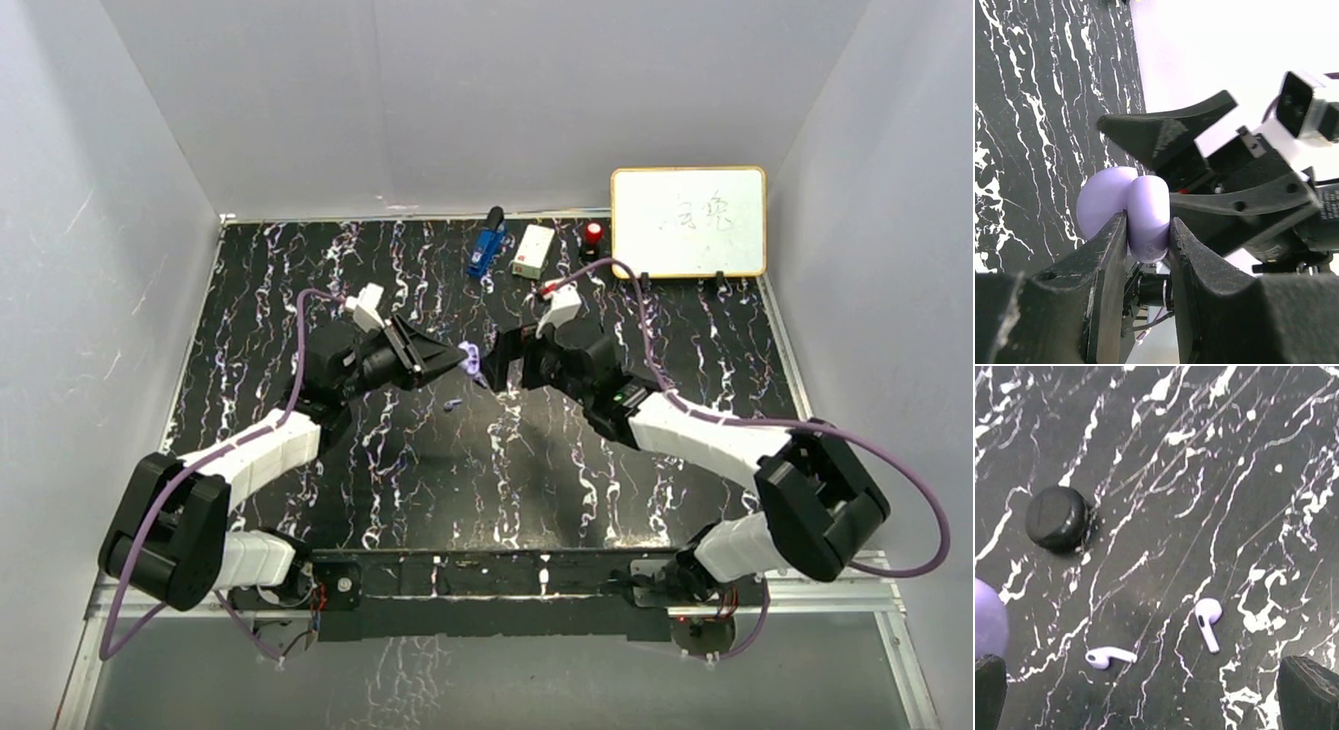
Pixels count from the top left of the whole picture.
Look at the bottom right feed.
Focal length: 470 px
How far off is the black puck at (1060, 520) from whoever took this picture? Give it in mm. 331
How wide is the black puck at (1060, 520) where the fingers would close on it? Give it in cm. 4.8
